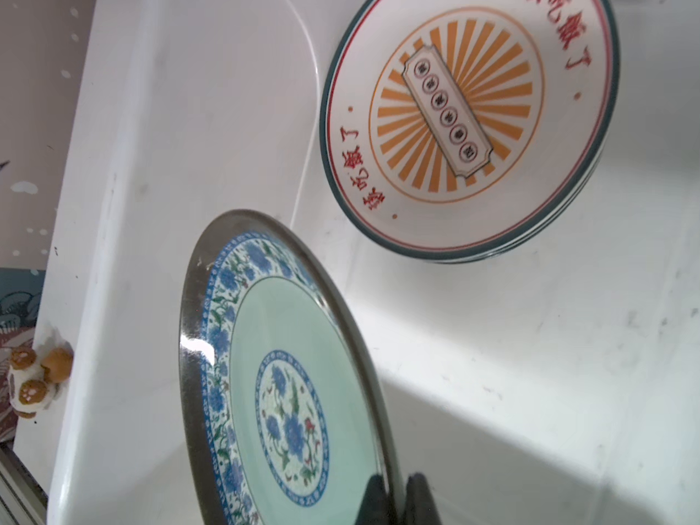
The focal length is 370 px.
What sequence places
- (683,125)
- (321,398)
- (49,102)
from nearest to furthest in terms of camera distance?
(321,398) → (683,125) → (49,102)

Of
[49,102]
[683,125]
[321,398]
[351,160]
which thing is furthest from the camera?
[49,102]

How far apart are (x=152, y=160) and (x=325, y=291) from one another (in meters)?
0.149

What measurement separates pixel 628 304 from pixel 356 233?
18.4cm

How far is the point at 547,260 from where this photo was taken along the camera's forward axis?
0.687ft

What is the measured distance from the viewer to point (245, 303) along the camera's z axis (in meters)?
0.153

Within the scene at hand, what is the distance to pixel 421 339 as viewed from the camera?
251mm

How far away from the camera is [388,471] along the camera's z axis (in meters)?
0.080

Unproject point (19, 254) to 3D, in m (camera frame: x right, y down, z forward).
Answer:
(-0.479, -0.008, 0.617)

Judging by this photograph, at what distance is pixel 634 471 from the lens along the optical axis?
17.6cm

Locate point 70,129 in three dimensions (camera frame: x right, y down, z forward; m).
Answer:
(-0.410, -0.183, 0.625)

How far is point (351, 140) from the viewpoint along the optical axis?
264 millimetres

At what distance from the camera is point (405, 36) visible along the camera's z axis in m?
0.249

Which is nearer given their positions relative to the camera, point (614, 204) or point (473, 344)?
point (614, 204)

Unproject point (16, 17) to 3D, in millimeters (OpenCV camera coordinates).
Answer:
(-422, -293, 555)

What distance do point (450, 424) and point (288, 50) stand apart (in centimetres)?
24.7

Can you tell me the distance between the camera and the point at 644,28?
0.190 meters

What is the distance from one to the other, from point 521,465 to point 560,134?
0.181 metres

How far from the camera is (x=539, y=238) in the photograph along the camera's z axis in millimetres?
213

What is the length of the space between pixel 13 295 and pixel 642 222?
2.602ft

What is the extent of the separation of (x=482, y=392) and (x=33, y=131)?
0.687 metres

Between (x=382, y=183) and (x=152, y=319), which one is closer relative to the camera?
(x=152, y=319)

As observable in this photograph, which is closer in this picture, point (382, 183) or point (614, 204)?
point (614, 204)
